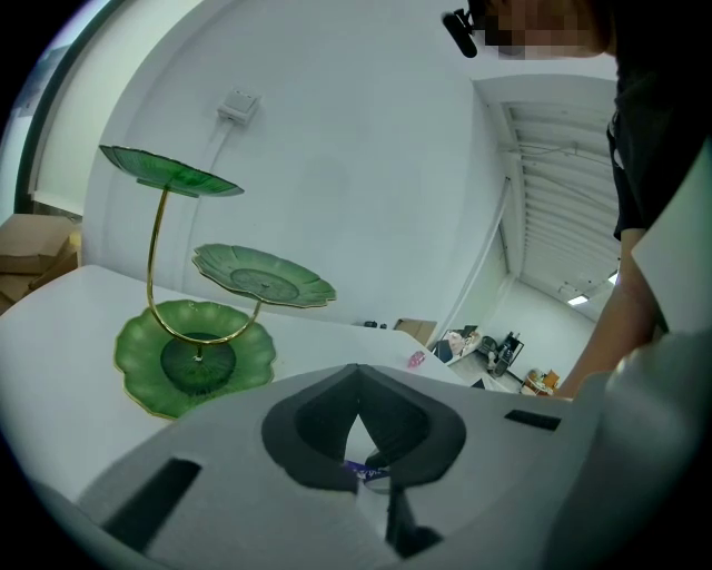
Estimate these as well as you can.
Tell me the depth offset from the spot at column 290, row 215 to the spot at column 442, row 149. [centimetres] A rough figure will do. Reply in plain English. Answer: How much farther the spot at column 442, row 149 is than the spot at column 290, row 215 from the camera: 19 cm.
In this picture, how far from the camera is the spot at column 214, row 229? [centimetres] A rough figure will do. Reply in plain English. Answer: Looking through the camera, the spot at column 214, row 229 is about 38 cm away.
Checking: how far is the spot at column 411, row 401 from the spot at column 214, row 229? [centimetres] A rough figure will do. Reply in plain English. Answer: The real-world distance between the spot at column 411, row 401 and the spot at column 214, row 229 is approximately 56 cm.
